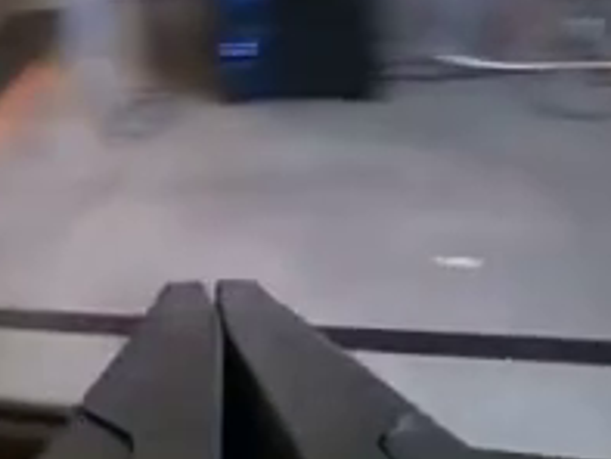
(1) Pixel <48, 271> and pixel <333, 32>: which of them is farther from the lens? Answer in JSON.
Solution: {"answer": "pixel <333, 32>"}
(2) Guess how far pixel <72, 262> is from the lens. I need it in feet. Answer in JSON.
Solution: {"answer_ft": 7.6}
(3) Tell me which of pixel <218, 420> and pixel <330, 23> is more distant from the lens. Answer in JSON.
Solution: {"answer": "pixel <330, 23>"}
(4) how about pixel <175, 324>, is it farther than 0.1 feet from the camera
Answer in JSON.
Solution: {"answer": true}
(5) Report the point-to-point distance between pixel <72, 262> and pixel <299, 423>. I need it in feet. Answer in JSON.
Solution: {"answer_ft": 7.5}
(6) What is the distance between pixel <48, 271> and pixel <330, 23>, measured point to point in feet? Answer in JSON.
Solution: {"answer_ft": 3.9}
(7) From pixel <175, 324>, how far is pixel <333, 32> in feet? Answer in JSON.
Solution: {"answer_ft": 9.7}
